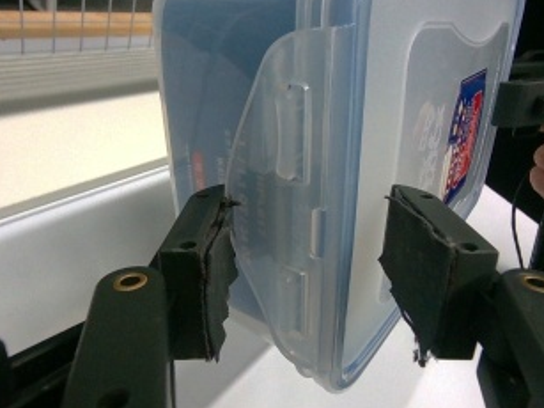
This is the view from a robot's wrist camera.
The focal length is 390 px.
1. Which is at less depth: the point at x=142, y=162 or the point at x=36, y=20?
the point at x=142, y=162
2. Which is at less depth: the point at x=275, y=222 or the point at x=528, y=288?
the point at x=528, y=288
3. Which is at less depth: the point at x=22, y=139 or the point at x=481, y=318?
the point at x=481, y=318
